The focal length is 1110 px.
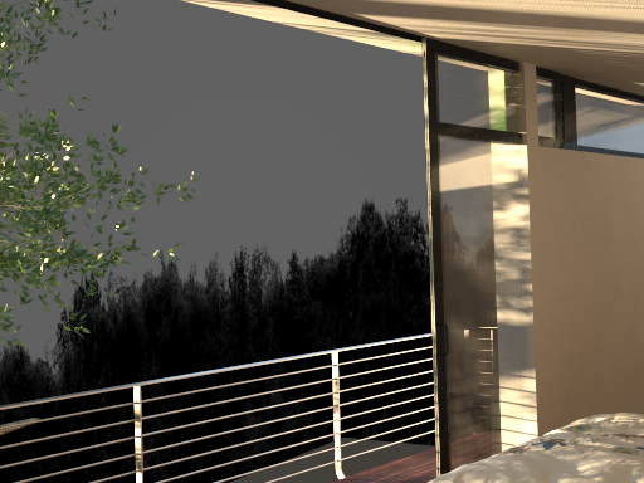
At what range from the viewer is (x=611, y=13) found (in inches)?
163

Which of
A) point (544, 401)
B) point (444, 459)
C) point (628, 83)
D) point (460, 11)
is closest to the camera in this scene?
point (460, 11)

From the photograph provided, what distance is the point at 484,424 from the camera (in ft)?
20.1

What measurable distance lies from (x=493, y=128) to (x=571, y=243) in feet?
3.83

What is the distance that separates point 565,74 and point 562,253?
3.91 feet

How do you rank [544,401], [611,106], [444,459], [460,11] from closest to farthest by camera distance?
[460,11] → [444,459] → [544,401] → [611,106]

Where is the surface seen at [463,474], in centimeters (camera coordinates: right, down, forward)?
(51, 84, 401)

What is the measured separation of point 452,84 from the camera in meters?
5.94

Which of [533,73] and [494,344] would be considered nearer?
[494,344]

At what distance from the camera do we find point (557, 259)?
6.88 m

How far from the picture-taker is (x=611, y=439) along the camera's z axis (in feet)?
14.9

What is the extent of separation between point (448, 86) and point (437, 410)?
1712 millimetres

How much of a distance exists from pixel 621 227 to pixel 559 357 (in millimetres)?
1385

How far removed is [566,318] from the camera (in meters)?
6.96

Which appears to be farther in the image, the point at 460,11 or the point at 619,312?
the point at 619,312

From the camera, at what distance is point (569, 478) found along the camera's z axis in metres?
3.86

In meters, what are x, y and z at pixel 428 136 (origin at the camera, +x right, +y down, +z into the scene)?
(0.55, -0.54, 5.72)

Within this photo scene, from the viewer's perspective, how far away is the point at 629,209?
7890 mm

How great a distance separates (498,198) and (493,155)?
0.25 metres

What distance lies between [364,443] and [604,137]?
3674 cm

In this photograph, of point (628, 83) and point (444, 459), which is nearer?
point (444, 459)

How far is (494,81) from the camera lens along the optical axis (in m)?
6.34

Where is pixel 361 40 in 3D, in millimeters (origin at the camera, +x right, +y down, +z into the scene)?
(235, -1181, 6502)
